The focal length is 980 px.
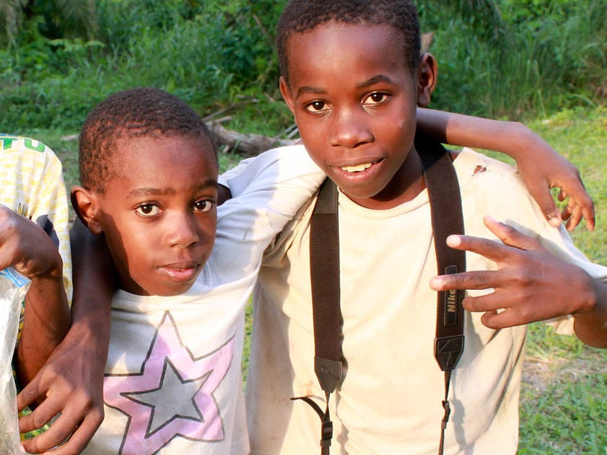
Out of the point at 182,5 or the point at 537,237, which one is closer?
the point at 537,237

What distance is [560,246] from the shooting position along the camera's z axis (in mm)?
1648

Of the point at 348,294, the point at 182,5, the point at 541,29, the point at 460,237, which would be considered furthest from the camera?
the point at 182,5

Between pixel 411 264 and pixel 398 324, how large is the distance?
105 mm

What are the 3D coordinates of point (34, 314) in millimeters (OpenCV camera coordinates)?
(-376, 122, 1335)

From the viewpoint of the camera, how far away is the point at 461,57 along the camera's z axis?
916cm

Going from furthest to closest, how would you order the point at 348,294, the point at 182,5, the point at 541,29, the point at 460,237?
the point at 182,5 > the point at 541,29 > the point at 348,294 > the point at 460,237

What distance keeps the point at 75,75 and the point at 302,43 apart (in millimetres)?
9526

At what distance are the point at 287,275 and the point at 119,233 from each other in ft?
1.23

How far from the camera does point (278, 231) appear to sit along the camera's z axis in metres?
1.68

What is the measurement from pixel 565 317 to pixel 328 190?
0.43 m

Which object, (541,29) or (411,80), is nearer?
(411,80)

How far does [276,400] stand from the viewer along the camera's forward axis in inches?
71.2

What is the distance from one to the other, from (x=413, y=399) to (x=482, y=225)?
31 centimetres

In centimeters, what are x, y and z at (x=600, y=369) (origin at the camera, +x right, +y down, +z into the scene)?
(116, 57, 406)

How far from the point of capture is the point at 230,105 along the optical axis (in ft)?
29.2

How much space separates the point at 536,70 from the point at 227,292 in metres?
7.88

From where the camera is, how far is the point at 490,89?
9004mm

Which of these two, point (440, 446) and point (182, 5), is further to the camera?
point (182, 5)

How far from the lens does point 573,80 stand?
9467mm

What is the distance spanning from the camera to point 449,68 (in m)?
9.08

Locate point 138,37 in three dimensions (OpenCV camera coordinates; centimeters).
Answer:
(-208, -240, 1239)

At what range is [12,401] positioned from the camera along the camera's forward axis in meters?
1.26
